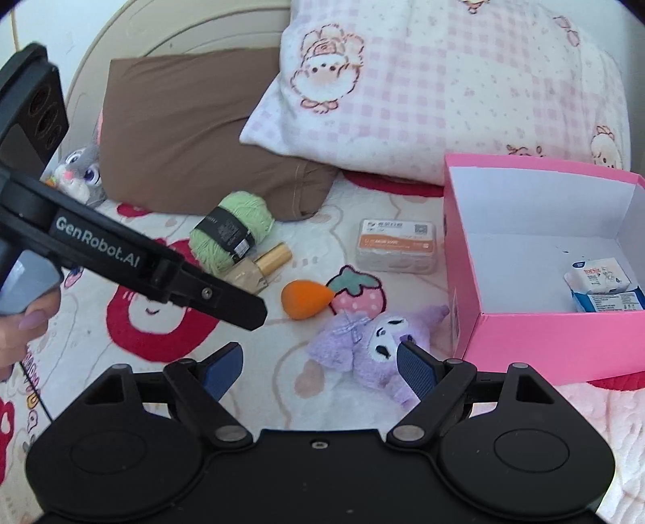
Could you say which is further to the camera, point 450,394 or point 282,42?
point 282,42

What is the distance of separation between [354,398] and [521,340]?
14.0cm

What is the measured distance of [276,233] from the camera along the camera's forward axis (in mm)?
417

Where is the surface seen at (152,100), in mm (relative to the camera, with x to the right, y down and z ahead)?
(-340, -366, 466)

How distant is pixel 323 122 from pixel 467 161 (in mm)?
191

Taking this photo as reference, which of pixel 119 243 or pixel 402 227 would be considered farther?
pixel 402 227

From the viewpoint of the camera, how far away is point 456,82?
1.062 feet

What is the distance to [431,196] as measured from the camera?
1.287ft

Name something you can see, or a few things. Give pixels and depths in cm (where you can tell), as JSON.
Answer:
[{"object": "pink box", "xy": [540, 338], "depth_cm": 14.7}, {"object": "small packets", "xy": [605, 288]}, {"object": "purple plush", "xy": [371, 346], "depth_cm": 22.8}]

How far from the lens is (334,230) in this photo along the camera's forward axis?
389 millimetres

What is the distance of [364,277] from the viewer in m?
0.328

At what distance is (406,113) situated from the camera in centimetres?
34.7

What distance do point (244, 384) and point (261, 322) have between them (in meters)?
0.135

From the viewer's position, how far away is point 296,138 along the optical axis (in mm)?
378

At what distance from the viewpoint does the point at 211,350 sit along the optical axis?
0.993 feet

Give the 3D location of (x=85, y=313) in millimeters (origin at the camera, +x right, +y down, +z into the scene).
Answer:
(-386, 56, 385)

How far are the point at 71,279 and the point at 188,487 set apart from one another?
65.4 centimetres

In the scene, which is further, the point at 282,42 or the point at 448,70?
the point at 282,42
